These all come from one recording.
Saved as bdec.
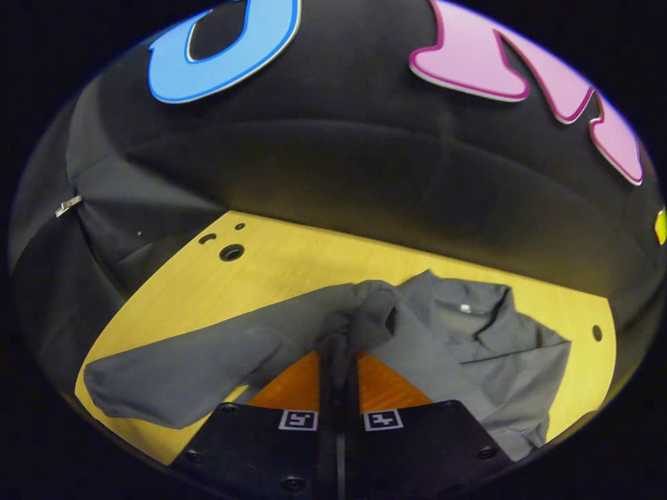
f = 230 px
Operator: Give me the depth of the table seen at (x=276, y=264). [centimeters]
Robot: 39.3
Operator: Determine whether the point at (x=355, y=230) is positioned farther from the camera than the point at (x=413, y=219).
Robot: yes
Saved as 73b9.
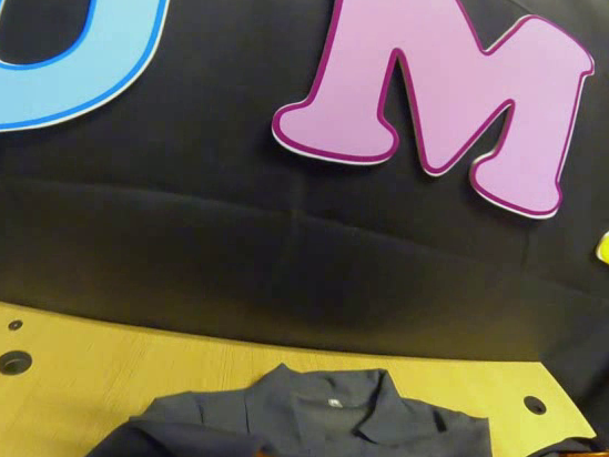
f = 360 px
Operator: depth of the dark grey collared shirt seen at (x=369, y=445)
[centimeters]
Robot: 33.5
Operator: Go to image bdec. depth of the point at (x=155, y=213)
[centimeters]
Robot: 46.9
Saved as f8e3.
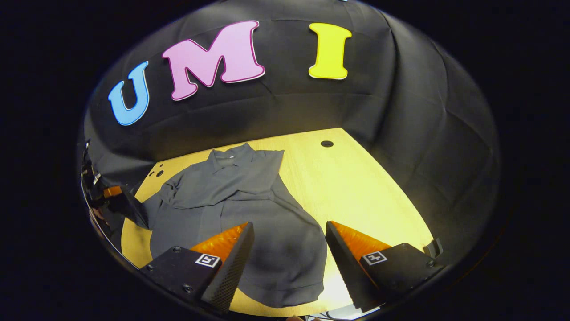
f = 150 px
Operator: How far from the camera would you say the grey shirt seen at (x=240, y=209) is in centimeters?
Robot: 34.4
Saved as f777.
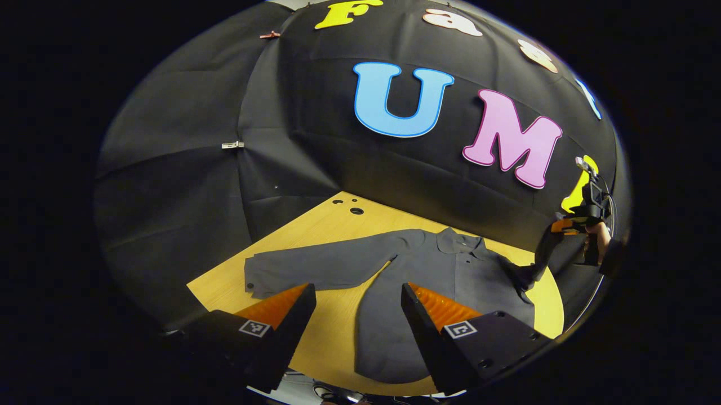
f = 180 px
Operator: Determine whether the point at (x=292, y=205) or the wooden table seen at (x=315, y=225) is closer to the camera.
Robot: wooden table seen at (x=315, y=225)
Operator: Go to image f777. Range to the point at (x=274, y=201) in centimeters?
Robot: 77.0
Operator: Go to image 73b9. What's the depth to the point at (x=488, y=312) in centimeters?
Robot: 47.1
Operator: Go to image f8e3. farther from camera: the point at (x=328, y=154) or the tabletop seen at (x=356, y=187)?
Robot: point at (x=328, y=154)
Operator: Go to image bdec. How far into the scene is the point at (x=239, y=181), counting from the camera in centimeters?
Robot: 38.4
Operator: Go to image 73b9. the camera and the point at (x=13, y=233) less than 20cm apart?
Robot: no
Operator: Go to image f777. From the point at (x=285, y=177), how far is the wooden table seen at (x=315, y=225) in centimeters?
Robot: 34.9
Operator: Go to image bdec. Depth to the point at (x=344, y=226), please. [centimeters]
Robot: 42.0
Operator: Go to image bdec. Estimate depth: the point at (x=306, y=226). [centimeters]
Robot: 47.9
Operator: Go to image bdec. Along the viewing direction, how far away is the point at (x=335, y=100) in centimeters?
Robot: 18.9
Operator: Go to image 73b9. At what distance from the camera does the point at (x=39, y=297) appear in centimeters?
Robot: 39.0
